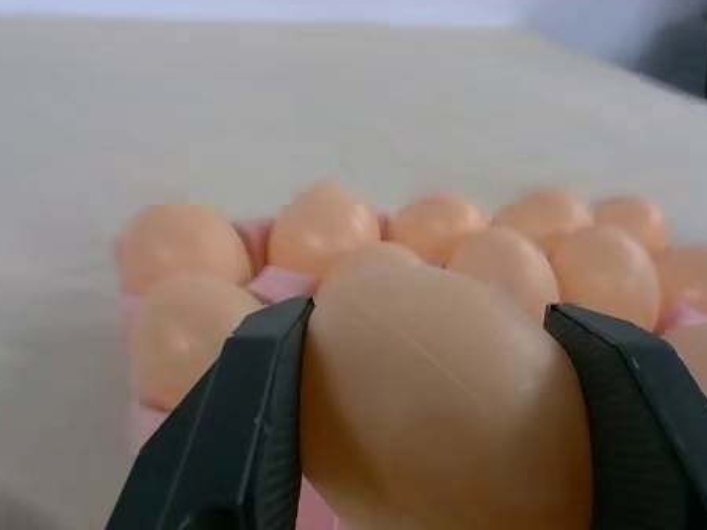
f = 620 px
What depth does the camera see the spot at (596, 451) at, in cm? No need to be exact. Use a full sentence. In this image, the depth of the spot at (596, 451) is roughly 8 centimeters.
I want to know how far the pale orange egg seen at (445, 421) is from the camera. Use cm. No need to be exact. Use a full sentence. The distance between the lens and the pale orange egg seen at (445, 421) is 8 centimeters.
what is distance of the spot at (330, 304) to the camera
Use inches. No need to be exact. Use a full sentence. The spot at (330, 304) is at a depth of 4 inches.
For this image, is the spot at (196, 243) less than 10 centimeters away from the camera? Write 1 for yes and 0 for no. 0
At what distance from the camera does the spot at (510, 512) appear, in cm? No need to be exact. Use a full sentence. The spot at (510, 512) lies at roughly 7 centimeters from the camera.
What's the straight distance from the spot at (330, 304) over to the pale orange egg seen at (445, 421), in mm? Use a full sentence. The actual distance between the spot at (330, 304) and the pale orange egg seen at (445, 421) is close to 27 millimeters.
